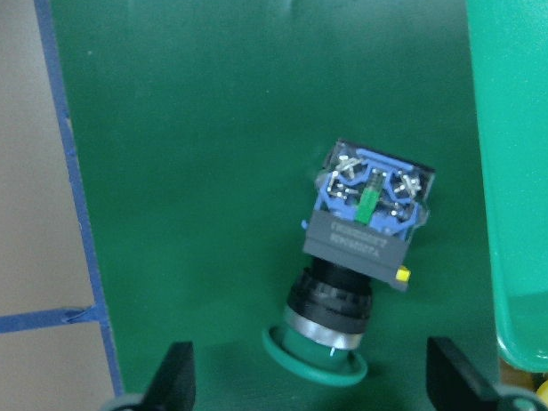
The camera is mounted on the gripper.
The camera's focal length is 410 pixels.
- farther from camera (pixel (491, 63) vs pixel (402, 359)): pixel (491, 63)
